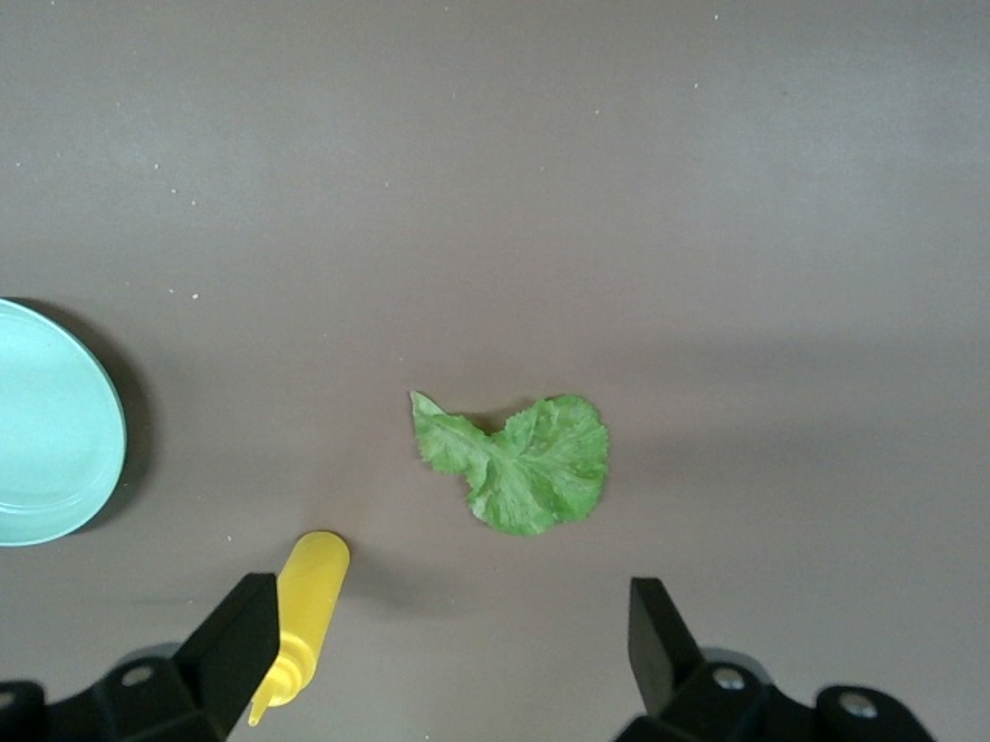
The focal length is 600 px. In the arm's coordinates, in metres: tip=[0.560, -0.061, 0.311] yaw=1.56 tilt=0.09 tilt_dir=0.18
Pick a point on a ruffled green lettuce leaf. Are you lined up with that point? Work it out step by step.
Ruffled green lettuce leaf: pixel (526, 461)
Going straight down, the gripper lands at: (474, 369)
Offset right in the picture ≈ 0.040 m
Offset up in the picture ≈ -0.073 m
Picture right, in the arm's axes = (cos(yaw), sin(yaw)) = (cos(1.56), sin(1.56)) = (0.011, 1.000)
Picture up, in the arm's axes = (-sin(yaw), cos(yaw)) = (-1.000, 0.011)
Move = offset right × picture right + offset up × picture up = 0.040 × (0.011, 1.000) + (-0.073) × (-1.000, 0.011) = (0.073, 0.039) m
New position = tip + move = (0.560, -0.061) + (0.073, 0.039) = (0.633, -0.022) m
Length of the move = √(0.073² + 0.039²) = 0.083 m
Lined up (within 0.02 m)? 0.083 ≥ 0.02, so no
